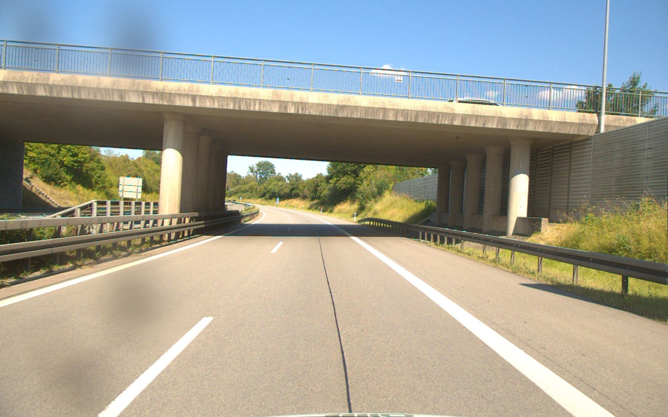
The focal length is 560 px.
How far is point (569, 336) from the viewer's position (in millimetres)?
6894

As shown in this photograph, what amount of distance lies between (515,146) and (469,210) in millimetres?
7851

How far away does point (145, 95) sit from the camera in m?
23.4

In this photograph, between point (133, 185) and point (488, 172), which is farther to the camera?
point (133, 185)

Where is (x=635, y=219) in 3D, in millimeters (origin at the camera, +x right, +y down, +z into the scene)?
(9542, 455, 18112)

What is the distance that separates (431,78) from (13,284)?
18254mm

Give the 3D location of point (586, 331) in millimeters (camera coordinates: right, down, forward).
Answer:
(3135, 1532, 7144)

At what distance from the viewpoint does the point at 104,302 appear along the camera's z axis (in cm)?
924

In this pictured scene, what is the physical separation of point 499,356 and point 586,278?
9.29 metres

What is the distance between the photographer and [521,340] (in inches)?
260

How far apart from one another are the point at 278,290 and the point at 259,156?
33.5 m

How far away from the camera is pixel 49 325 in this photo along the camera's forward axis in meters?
7.49

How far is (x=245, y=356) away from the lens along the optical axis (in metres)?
5.91

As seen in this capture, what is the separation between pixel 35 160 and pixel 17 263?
44958 millimetres

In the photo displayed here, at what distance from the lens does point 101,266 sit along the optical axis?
14993 mm

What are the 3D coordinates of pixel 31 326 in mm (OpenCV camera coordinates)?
(-4032, 1519, 7354)

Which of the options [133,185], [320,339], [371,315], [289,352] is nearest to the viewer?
[289,352]

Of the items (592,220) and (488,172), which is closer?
(592,220)

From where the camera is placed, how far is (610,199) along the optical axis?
909 inches

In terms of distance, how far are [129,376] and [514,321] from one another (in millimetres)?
5136

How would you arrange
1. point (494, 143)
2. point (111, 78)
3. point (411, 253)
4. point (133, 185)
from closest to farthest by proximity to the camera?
point (411, 253) → point (111, 78) → point (494, 143) → point (133, 185)

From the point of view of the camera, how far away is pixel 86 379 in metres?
5.09

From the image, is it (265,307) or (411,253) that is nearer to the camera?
(265,307)
